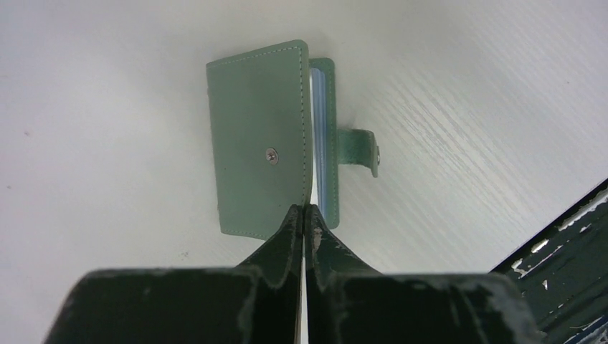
Which is closer to where the photo was taken from, the spot at [439, 229] or the sage-green card holder at [257, 136]?
1: the sage-green card holder at [257, 136]
2: the spot at [439, 229]
Answer: 1
Determine whether the spot at [518, 99] is positioned at a distance of less than 0.1 m from the camera.
1: No
2: Yes
Answer: 1
which is nearer, the spot at [203, 195] or the spot at [479, 77]
1: the spot at [203, 195]
2: the spot at [479, 77]
Answer: 2
Quick one: depth of the spot at [116, 65]?
1: 0.115 m
2: 0.198 m
3: 0.066 m
Answer: 2
How far off is the spot at [523, 22] from whoever took this picture?
1: 0.352 m
2: 0.170 m
Answer: 2
Q: distance between the spot at [439, 229] and the sage-green card holder at [257, 136]?
1: 0.241 m
2: 0.124 m
3: 0.064 m
4: 0.467 m
Answer: 2
